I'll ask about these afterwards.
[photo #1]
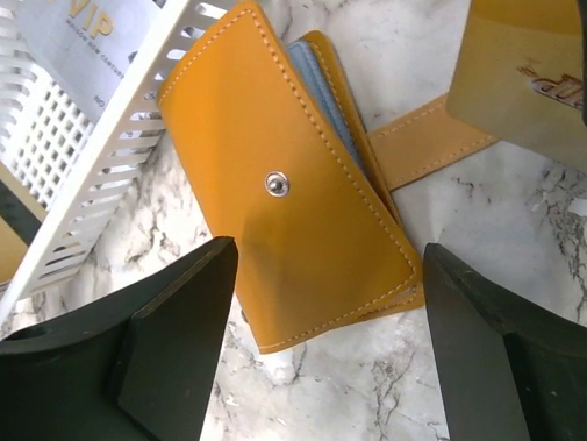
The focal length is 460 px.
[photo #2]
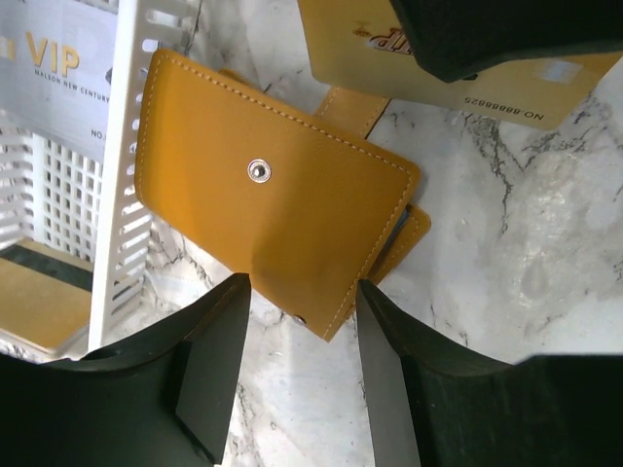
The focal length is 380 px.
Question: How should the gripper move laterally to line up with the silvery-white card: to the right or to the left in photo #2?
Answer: left

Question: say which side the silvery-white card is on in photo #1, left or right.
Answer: left

